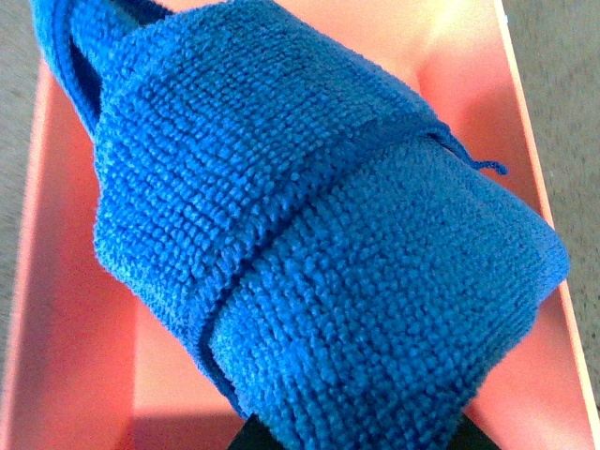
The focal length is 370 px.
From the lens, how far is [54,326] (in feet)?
0.590

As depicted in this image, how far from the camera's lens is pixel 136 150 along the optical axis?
0.071m

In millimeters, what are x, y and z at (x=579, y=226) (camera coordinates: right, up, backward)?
(211, 2, -278)

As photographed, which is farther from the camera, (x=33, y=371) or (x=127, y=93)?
(x=33, y=371)

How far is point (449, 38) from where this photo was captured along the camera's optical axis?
26.1cm

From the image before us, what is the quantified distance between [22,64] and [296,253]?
1.135ft

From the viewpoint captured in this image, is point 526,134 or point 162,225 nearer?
point 162,225

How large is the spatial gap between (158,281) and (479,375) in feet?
0.189

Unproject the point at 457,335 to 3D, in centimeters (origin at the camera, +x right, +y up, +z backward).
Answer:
(2.6, -1.8, -6.2)

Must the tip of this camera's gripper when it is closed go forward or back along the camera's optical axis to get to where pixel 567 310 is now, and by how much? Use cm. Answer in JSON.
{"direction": "forward", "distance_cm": 5.7}

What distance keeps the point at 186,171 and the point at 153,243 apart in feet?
0.048

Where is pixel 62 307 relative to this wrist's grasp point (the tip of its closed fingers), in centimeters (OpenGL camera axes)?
(-12.7, -1.7, -8.6)

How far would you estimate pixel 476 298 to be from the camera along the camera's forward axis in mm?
67

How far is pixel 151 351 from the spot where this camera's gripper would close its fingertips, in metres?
0.187

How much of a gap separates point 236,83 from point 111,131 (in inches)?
1.04

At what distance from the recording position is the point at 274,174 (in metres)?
0.064

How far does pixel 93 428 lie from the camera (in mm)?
199

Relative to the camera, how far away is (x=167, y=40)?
7.3 centimetres

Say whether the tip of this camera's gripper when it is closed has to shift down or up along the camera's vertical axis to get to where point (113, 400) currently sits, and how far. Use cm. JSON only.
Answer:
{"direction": "down", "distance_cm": 7.9}

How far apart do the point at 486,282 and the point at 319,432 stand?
40mm

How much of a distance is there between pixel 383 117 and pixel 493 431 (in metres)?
0.211

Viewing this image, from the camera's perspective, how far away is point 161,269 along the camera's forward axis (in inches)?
2.69

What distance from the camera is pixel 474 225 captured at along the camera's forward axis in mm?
74

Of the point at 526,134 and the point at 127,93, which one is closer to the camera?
the point at 127,93

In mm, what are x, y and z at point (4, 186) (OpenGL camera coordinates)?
(-215, 32, -269)
